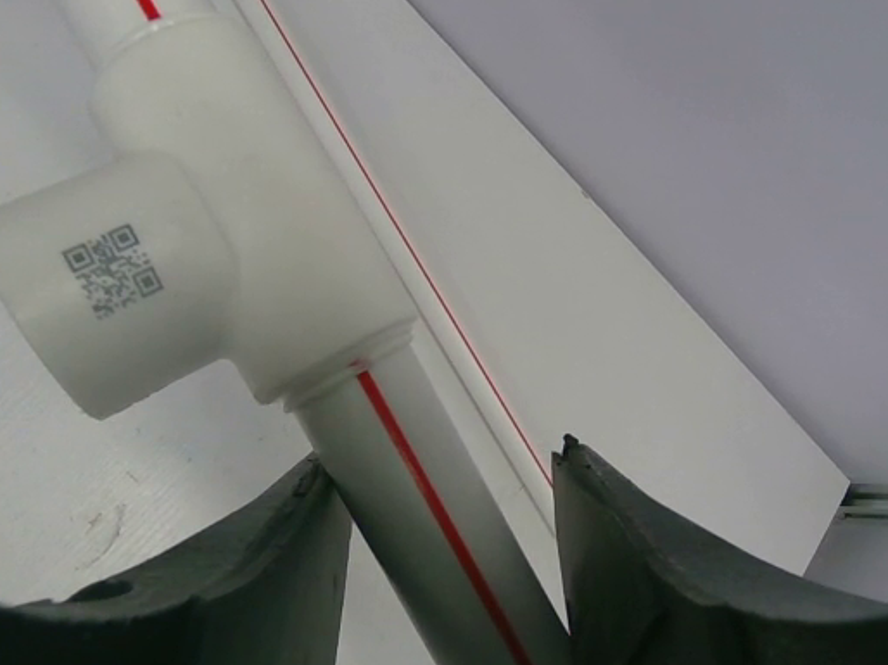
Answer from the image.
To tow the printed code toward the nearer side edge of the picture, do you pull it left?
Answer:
yes
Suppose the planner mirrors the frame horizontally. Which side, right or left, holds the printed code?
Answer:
right
